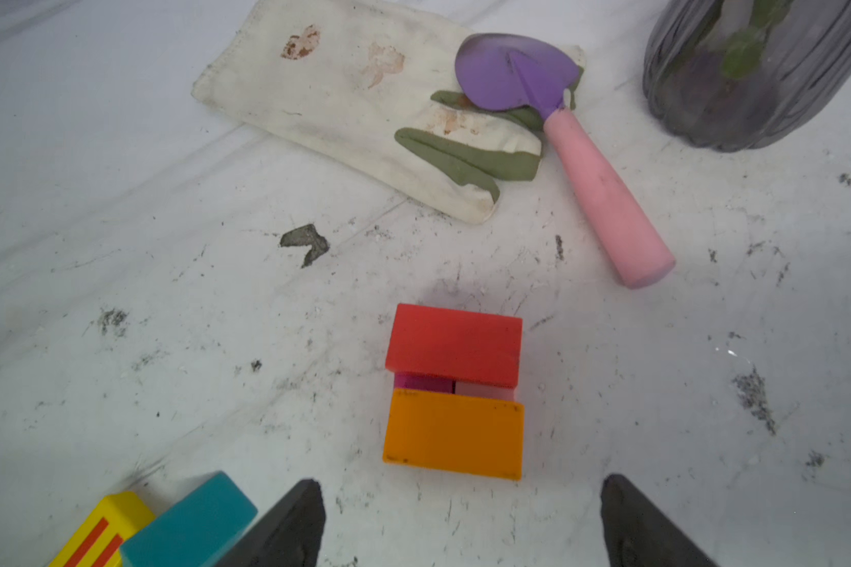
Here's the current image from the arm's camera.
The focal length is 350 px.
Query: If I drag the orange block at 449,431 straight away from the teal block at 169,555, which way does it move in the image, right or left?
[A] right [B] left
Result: [A]
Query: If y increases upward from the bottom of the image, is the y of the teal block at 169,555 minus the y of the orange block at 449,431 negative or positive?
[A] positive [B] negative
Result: [B]
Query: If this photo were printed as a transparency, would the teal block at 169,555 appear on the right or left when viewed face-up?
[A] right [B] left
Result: [B]
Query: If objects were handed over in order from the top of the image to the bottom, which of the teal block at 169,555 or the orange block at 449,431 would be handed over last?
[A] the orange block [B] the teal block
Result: [B]
